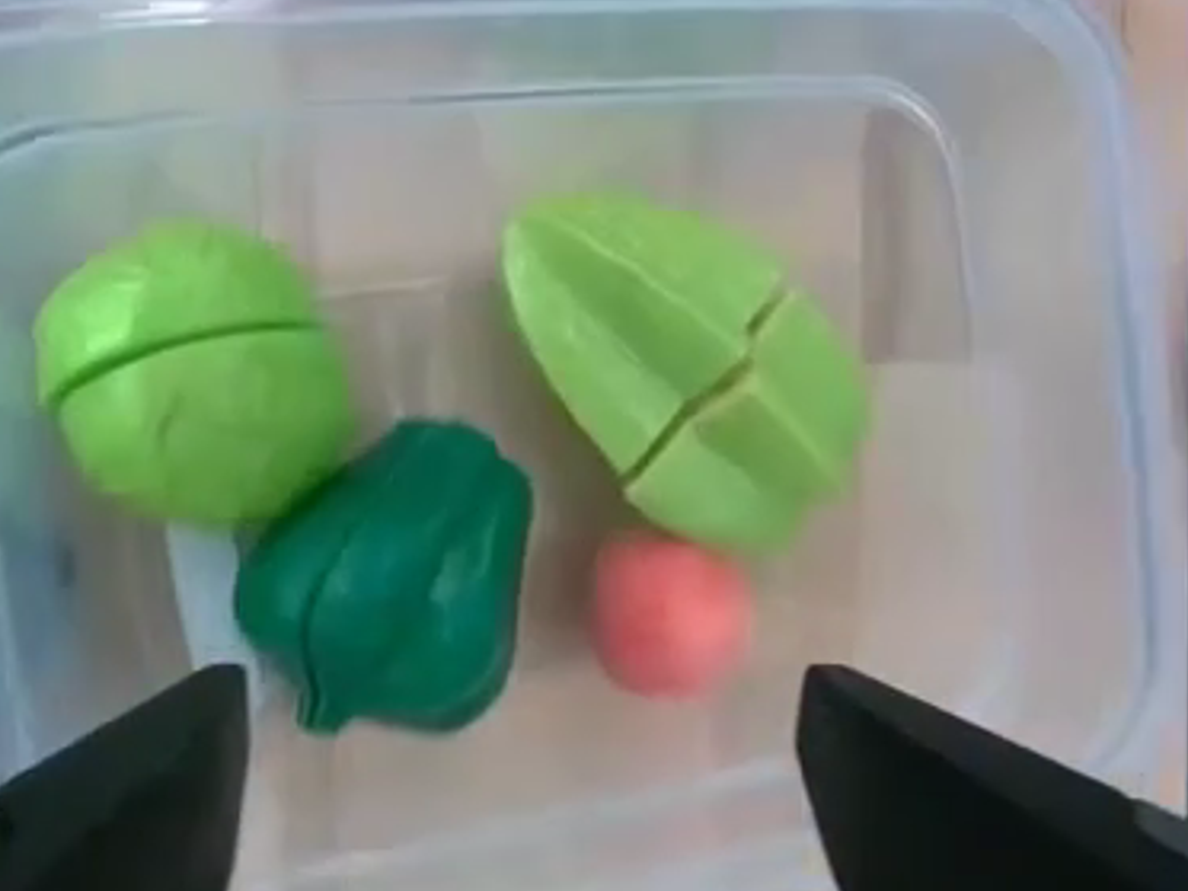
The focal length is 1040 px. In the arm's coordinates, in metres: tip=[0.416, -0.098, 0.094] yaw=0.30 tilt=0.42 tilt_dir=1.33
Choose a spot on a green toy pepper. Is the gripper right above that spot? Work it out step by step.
Green toy pepper: pixel (384, 573)
Going straight down, the gripper lands at: (429, 657)
Offset right in the image ≈ -0.008 m
Offset up in the image ≈ 0.014 m
Image right, in the arm's axes = (cos(yaw), sin(yaw)) = (cos(0.30), sin(0.30)) = (0.955, 0.296)
Image up, in the arm's axes = (-sin(yaw), cos(yaw)) = (-0.296, 0.955)
Move = offset right × image right + offset up × image up = -0.008 × (0.955, 0.296) + 0.014 × (-0.296, 0.955) = (-0.012, 0.011) m
Target = tip + move = (0.416, -0.098) + (-0.012, 0.011) = (0.404, -0.087) m
Distance to move = √((-0.012)² + 0.011²) = 0.016 m
Lined up (within 0.02 m)? 0.016 < 0.02, so yes
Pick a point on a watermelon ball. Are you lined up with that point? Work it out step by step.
Watermelon ball: pixel (675, 611)
Going straight down, the gripper lands at: (429, 657)
Offset right in the image ≈ 0.050 m
Offset up in the image ≈ 0.006 m
Image right, in the arm's axes = (cos(yaw), sin(yaw)) = (cos(0.30), sin(0.30)) = (0.955, 0.296)
Image up, in the arm's axes = (-sin(yaw), cos(yaw)) = (-0.296, 0.955)
Move = offset right × image right + offset up × image up = 0.050 × (0.955, 0.296) + 0.006 × (-0.296, 0.955) = (0.046, 0.021) m
Target = tip + move = (0.416, -0.098) + (0.046, 0.021) = (0.462, -0.077) m
Distance to move = √(0.046² + 0.021²) = 0.051 m
Lined up (within 0.02 m)? 0.051 ≥ 0.02, so no
